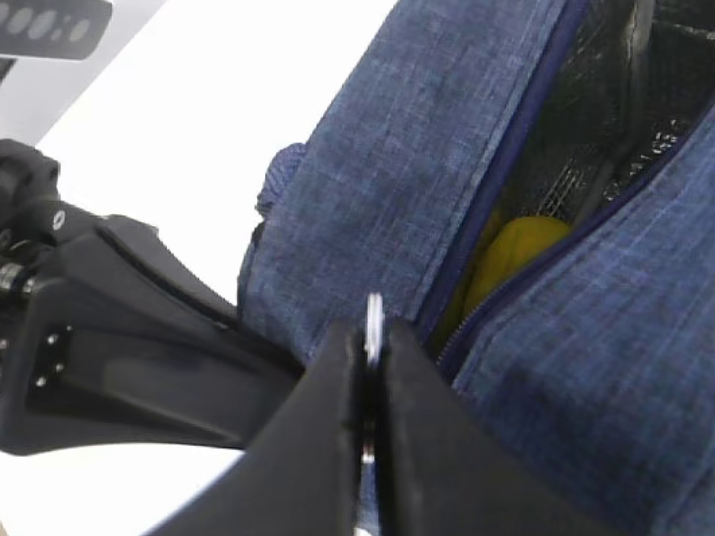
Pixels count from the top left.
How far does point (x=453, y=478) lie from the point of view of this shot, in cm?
7.3 cm
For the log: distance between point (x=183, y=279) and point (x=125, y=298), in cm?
1.9 cm
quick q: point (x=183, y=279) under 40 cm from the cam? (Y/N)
Y
